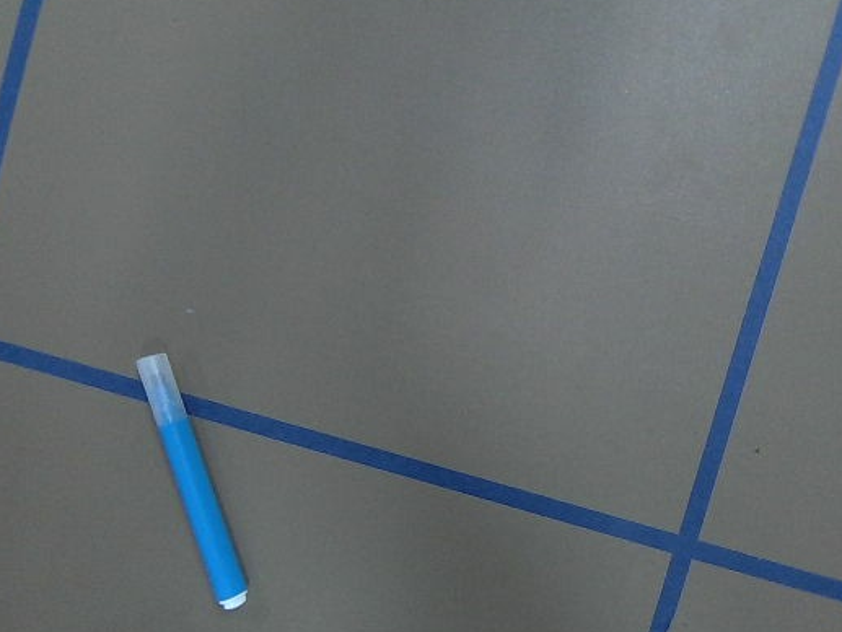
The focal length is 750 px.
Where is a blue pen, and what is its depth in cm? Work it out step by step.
Pixel: (153, 367)
Opposite edges: (149, 355), (236, 606)
Span in pixels = √((236 - 149)² + (606 - 355)²) = 266 px
Real span ≈ 13.3 cm
Distance = focal length × real span / span in pixels = 750 × 13.3 / 266 = 37.5 cm
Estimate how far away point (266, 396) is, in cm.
38.6
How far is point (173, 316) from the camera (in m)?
0.39
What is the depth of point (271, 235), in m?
0.39
